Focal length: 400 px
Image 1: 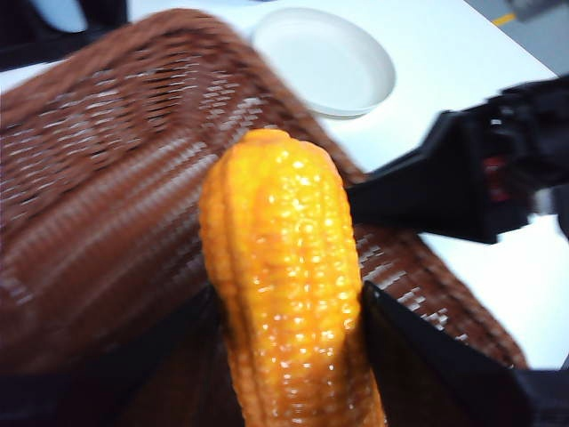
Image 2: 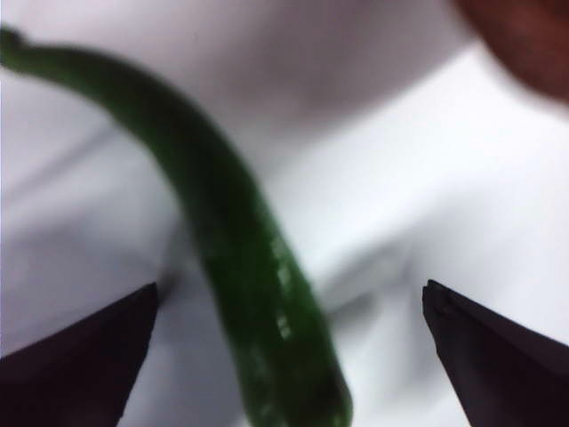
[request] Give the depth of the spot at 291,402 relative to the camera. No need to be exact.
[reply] ~5 inches
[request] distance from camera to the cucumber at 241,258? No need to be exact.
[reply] ~5 inches
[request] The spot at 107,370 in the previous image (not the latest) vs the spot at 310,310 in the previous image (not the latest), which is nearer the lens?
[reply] the spot at 107,370 in the previous image (not the latest)
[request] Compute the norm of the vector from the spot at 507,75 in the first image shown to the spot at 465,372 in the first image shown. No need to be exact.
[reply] ~30 inches
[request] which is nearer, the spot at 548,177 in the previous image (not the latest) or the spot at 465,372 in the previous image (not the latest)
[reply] the spot at 465,372 in the previous image (not the latest)
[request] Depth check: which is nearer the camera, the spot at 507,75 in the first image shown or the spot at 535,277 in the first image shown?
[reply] the spot at 535,277 in the first image shown
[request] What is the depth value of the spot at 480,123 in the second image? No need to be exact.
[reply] ~6 inches
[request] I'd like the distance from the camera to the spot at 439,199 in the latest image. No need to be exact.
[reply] ~6 inches
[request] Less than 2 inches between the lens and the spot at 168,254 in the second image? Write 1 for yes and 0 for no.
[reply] 0
